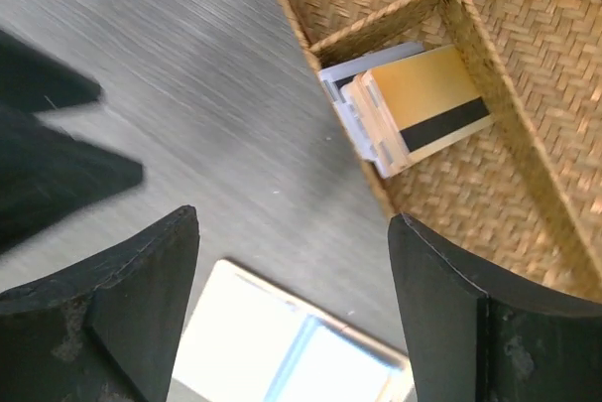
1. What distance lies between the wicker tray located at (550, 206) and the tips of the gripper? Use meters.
0.173
